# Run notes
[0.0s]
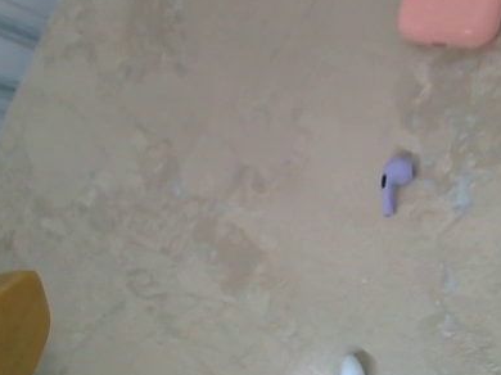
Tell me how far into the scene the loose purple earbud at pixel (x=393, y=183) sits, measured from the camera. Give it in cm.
28.4 centimeters

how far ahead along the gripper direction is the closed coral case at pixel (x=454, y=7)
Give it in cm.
20.7 centimeters

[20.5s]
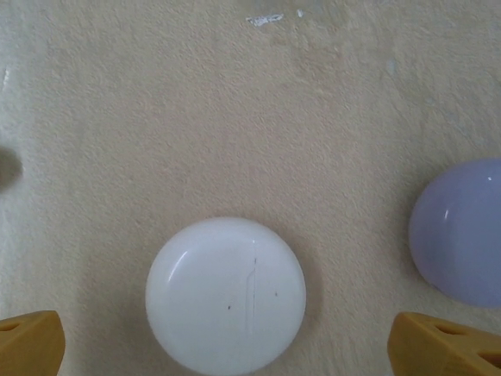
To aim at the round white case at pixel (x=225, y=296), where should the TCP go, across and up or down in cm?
Left 0.0 centimeters, up 0.4 centimeters

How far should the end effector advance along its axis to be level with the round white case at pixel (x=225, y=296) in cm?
0.8 centimeters

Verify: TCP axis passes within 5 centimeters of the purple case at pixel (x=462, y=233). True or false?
False

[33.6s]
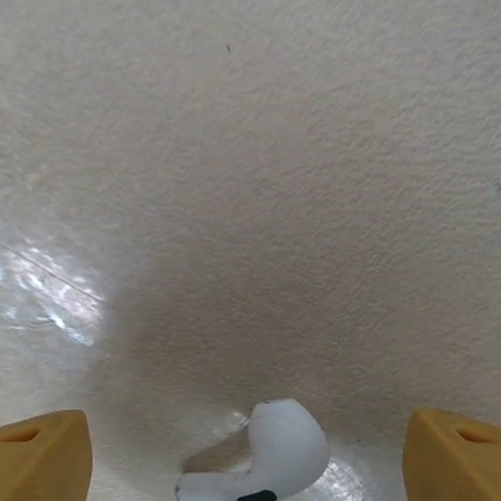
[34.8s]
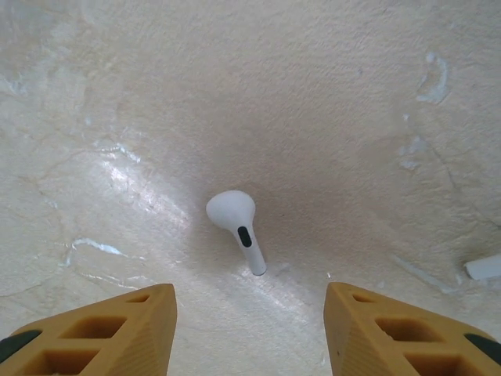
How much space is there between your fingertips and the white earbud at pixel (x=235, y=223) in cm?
2.3 centimeters

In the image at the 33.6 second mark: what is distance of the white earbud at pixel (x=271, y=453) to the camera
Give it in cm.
9.5 centimeters

